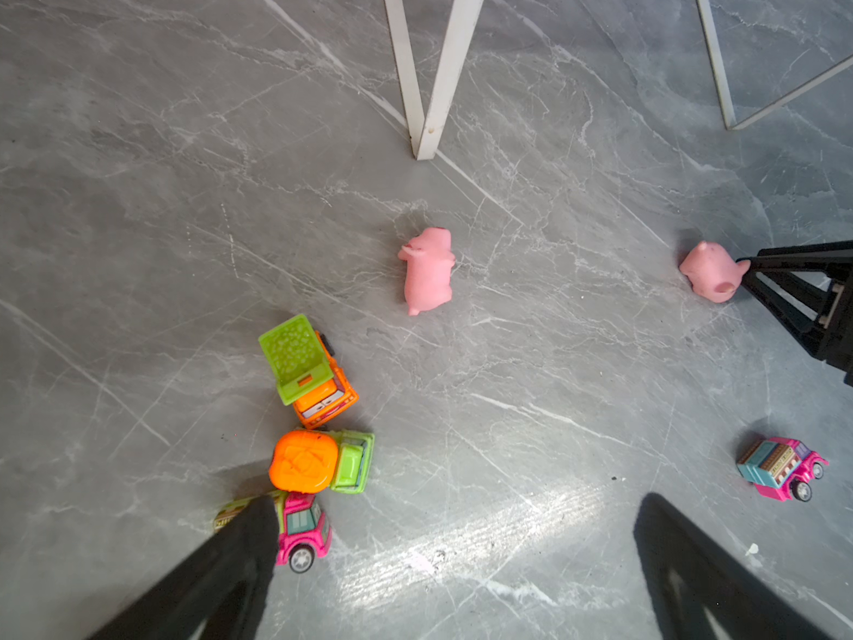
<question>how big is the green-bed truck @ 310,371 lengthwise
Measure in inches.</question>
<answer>2.0 inches</answer>
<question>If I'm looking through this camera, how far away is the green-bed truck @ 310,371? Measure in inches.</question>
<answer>7.1 inches</answer>
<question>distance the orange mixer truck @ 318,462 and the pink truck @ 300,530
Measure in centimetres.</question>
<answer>3.4 centimetres</answer>
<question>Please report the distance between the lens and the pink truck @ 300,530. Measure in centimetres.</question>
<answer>17.7 centimetres</answer>
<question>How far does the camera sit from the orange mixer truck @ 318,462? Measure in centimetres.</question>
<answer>17.4 centimetres</answer>
